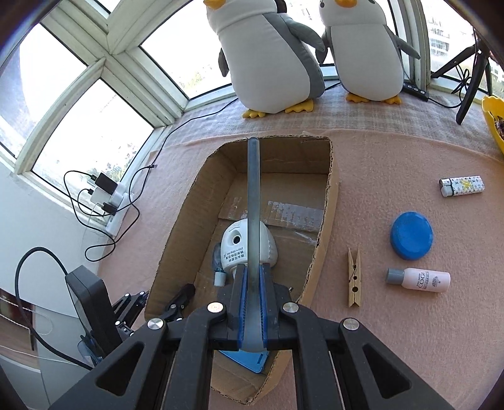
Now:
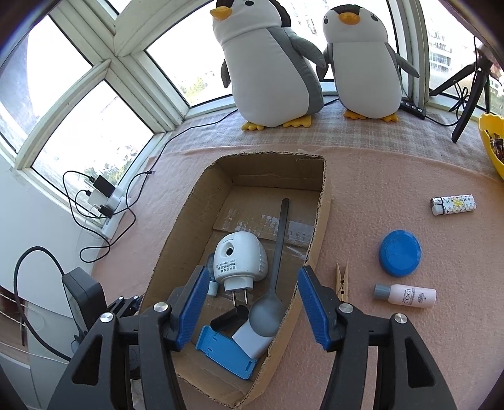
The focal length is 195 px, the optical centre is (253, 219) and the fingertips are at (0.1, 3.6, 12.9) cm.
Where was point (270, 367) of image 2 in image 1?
[283, 359]
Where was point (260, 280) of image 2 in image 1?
[270, 267]
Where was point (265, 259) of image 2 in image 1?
[274, 245]
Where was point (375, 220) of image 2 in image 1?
[384, 202]
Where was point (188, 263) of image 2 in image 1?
[194, 254]
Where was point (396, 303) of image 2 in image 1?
[410, 287]
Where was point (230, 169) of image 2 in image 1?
[233, 156]
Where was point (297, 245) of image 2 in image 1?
[306, 230]
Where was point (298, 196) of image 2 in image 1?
[305, 180]
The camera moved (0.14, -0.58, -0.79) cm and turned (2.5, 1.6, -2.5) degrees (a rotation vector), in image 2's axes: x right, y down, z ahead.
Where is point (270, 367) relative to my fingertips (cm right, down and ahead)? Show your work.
Match in image 1: (283, 359)
Lens distortion: too large to triangulate
Depth ≈ 13.0 cm
Right of the camera ≈ 1.5 cm
Down from the camera ≈ 12.5 cm
From the fingertips = (right, down, depth) - fingertips = (1.5, 12.5, 13.0) - (0.1, 3.6, 12.9) = (1.4, 8.9, 0.1) cm
Between the fingers? no
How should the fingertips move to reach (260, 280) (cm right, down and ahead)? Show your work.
Match in image 1: (270, 267)
Lens distortion: small
Without the rotation = (270, 267) rotated by (-2.5, -1.6, 2.5) degrees = (262, 277)
Disparity in y = 277 - 280 = -3 px, too small to triangulate
Depth ≈ 19.8 cm
Right of the camera ≈ 0.8 cm
Down from the camera ≈ 6.4 cm
From the fingertips = (right, down, depth) - fingertips = (0.8, 6.4, 19.8) - (0.1, 3.6, 12.9) = (0.7, 2.8, 6.9) cm
Between the fingers? no
